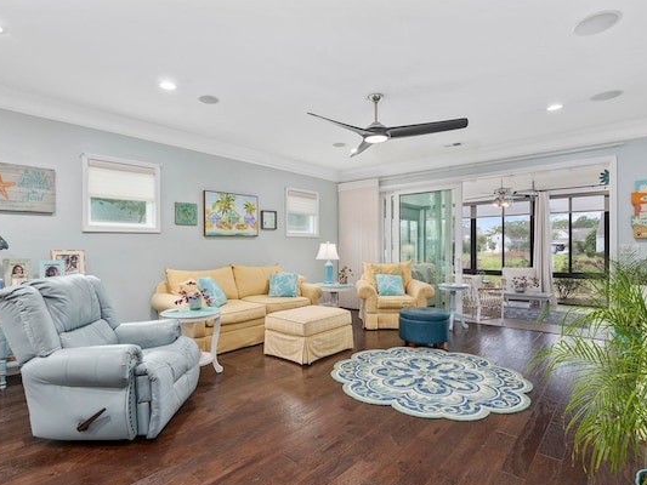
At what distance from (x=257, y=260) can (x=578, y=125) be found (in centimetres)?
455

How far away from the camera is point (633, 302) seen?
1.35 m

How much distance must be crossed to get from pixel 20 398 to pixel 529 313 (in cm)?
726

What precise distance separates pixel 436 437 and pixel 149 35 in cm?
328

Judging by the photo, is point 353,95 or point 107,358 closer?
point 107,358

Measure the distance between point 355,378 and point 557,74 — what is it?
3.13m

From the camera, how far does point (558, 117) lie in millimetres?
4205

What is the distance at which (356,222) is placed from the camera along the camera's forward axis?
6.89m

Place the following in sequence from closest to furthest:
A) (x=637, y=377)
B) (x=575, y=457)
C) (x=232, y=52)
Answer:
(x=637, y=377), (x=575, y=457), (x=232, y=52)

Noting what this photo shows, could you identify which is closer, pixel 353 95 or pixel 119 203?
pixel 353 95

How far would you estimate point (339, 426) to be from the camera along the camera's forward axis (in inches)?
97.1

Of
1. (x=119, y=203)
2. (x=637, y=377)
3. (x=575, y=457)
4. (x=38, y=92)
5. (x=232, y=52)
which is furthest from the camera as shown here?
(x=119, y=203)

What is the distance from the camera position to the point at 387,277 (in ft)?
18.0

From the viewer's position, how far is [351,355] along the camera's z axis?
398 centimetres

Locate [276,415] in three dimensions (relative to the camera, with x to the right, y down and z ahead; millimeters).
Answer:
(-342, 1242, 2621)

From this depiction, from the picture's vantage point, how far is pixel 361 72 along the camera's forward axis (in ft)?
10.1

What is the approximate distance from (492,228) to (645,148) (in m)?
4.69

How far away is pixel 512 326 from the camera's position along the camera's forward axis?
5.49m

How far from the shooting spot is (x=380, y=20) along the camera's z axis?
2394 millimetres

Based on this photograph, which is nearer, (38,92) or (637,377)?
(637,377)

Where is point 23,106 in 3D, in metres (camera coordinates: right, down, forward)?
(-2.86, -1.30, 3.44)

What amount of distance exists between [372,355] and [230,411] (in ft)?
5.80

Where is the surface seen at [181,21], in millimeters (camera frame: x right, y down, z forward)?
(-923, -1434, 2380)
